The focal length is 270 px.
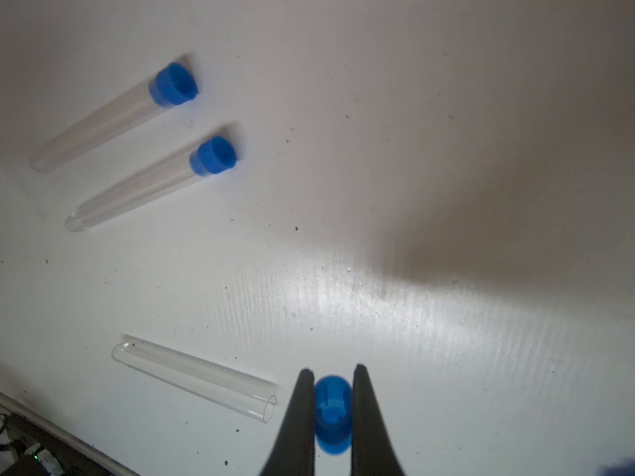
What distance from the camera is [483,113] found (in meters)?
0.10

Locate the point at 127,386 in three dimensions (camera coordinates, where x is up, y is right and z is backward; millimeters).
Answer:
(-120, -166, -241)

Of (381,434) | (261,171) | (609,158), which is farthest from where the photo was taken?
(261,171)

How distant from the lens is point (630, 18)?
0.263ft

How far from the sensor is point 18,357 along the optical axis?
30.9 centimetres

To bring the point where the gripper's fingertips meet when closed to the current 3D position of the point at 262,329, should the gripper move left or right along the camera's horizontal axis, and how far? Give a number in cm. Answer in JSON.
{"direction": "left", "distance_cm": 3.8}

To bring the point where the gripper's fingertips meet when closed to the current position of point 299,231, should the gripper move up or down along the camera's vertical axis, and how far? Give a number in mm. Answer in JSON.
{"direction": "up", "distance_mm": 52}

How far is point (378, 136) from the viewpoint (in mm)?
115

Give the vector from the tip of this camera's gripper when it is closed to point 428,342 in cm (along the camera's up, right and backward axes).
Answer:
(0.1, 5.1, -3.4)

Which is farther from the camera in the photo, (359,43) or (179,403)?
(179,403)

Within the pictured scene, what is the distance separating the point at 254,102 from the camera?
132 millimetres

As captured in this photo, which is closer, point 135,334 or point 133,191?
point 133,191

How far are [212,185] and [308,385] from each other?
0.11m

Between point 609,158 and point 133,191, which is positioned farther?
point 133,191

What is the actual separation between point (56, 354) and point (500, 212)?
389 millimetres

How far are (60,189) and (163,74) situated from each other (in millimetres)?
145

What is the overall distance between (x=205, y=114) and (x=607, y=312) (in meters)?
0.20

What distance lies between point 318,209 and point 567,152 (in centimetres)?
10.0

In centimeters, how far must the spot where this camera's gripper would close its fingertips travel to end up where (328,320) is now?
5.3

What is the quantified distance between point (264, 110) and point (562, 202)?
0.431ft

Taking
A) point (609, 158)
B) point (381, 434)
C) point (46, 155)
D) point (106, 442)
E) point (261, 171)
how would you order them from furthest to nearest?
point (106, 442), point (46, 155), point (261, 171), point (609, 158), point (381, 434)

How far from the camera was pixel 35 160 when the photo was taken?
0.686 feet

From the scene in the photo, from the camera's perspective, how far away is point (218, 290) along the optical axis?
0.17 m

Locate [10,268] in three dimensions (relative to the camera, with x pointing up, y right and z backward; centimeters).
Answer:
(-2.7, -29.3, -26.5)

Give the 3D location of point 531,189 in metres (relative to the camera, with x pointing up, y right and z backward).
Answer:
(0.018, 0.083, -0.100)

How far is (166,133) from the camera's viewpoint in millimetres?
157

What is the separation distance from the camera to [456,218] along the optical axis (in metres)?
0.11
